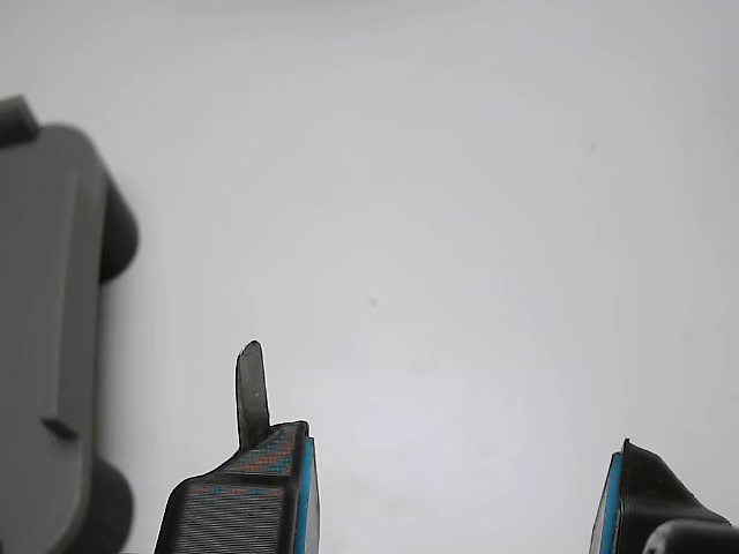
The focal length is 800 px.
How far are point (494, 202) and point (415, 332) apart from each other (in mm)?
66

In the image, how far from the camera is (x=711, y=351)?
0.291 m

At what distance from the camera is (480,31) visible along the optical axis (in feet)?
1.203

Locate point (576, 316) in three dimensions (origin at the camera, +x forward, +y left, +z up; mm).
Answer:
(300, -75, -8)

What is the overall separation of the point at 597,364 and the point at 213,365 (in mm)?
146

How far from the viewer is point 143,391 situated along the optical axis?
29.6 centimetres

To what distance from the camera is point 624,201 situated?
0.322 m

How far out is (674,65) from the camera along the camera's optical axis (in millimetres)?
355

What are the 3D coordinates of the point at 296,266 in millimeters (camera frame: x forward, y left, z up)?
(316, 34, 12)

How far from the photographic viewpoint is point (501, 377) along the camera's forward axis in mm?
292

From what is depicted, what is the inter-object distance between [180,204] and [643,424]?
21.0 centimetres

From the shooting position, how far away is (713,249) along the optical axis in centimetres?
31.0

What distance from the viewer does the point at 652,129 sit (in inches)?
13.30

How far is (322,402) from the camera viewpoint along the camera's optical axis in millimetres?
292

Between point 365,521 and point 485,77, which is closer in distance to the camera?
point 365,521

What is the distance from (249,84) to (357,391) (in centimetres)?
15.8

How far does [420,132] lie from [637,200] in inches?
3.89

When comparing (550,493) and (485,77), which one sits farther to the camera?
(485,77)

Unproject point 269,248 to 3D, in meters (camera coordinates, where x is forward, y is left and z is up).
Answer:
(0.320, 0.046, 0.019)

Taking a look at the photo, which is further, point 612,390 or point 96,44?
point 96,44

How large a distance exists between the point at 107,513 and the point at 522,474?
14.8cm
